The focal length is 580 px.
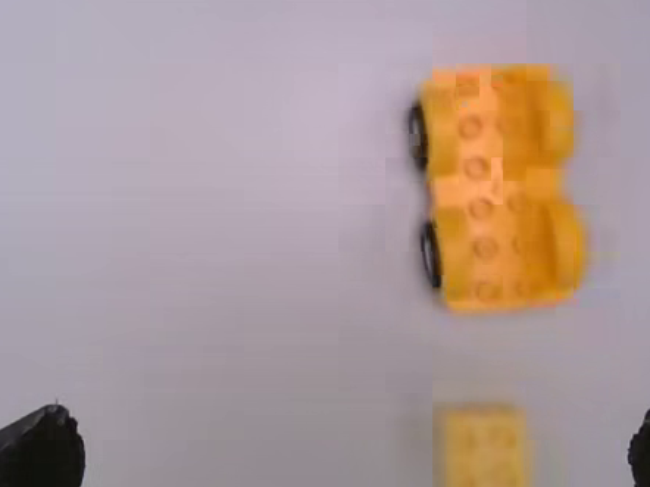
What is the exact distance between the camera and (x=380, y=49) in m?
0.240

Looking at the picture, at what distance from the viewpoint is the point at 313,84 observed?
24.1cm

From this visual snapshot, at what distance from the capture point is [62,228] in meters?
0.245

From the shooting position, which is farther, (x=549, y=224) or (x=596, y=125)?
(x=596, y=125)

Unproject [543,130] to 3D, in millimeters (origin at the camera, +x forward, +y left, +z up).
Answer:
(211, -82, 43)

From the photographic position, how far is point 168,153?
243 mm

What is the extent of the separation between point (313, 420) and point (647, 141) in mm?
185

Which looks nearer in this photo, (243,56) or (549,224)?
(549,224)

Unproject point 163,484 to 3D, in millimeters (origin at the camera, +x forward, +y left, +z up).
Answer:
(246, 68, -102)

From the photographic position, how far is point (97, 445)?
24.7 centimetres

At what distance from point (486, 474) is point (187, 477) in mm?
123

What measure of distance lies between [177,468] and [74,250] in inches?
4.00

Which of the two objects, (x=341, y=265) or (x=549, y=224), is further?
(x=341, y=265)

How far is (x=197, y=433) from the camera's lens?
24.5 cm

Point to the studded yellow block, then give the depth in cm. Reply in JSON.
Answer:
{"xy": [484, 462], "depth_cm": 22.3}

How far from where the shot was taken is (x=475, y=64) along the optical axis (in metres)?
0.239

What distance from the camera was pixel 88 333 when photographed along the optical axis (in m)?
0.246

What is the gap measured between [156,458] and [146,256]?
85mm
